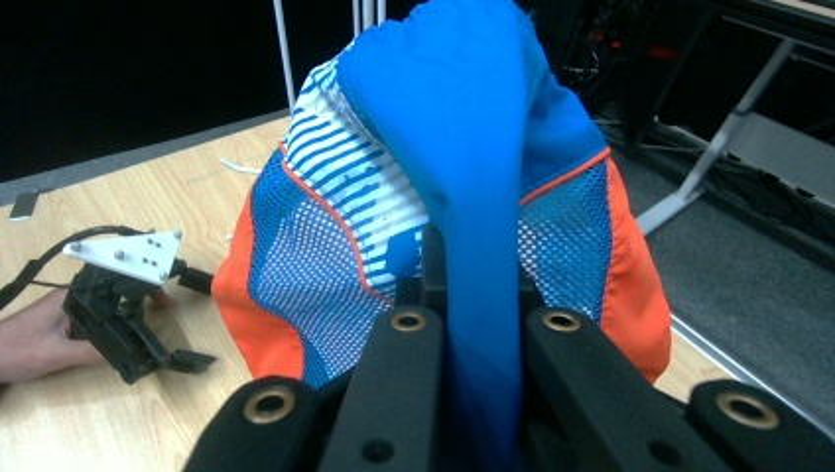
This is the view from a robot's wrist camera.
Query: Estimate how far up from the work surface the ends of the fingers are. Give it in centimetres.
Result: 31.9 cm.
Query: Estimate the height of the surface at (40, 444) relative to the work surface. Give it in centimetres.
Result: 0.0 cm.
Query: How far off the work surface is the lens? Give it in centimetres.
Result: 40.2 cm.
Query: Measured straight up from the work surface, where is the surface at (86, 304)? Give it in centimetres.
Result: 9.8 cm.
